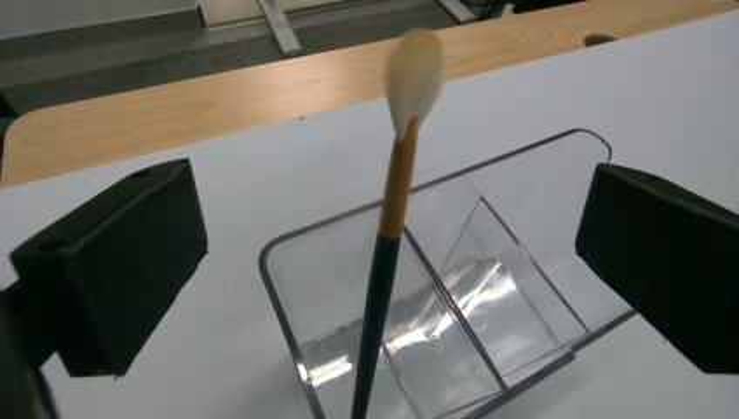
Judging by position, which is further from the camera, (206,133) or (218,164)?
(206,133)

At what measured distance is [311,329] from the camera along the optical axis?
0.179 metres

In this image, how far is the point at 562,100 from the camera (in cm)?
31.3

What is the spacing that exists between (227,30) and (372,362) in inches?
64.88

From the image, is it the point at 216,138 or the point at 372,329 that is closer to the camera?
the point at 372,329

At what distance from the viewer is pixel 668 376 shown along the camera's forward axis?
192mm

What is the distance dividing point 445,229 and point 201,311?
13.0cm

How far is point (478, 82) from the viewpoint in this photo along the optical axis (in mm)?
318

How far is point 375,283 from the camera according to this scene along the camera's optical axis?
121 mm

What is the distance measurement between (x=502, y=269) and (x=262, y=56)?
4.804 ft

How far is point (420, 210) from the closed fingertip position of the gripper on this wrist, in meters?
0.025

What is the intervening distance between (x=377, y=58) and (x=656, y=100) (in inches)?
9.78

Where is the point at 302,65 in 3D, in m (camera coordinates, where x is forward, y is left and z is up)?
(0.351, 0.062, 0.134)

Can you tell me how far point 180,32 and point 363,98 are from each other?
145.8 cm

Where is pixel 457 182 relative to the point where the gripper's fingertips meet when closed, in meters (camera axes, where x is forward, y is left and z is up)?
(0.018, -0.024, 0.004)

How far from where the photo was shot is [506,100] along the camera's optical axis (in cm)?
30.8

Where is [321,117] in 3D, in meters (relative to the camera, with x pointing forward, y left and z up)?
(0.282, 0.036, 0.069)

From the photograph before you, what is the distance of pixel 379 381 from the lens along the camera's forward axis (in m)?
0.177

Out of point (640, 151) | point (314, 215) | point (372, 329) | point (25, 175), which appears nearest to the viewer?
point (372, 329)

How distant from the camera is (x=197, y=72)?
52.45 inches

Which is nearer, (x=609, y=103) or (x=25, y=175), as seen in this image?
(x=25, y=175)

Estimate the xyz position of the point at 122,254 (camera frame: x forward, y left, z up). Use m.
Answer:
(0.062, 0.041, -0.007)

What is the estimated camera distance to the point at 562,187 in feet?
0.519

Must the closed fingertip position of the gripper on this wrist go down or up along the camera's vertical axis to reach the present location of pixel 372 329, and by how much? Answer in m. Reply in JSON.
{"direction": "down", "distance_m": 0.045}

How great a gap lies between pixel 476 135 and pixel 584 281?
0.125 m

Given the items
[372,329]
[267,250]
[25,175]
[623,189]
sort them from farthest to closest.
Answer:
1. [25,175]
2. [372,329]
3. [267,250]
4. [623,189]

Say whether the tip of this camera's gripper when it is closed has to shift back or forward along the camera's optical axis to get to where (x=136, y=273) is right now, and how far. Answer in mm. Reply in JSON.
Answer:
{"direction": "back", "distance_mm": 43}
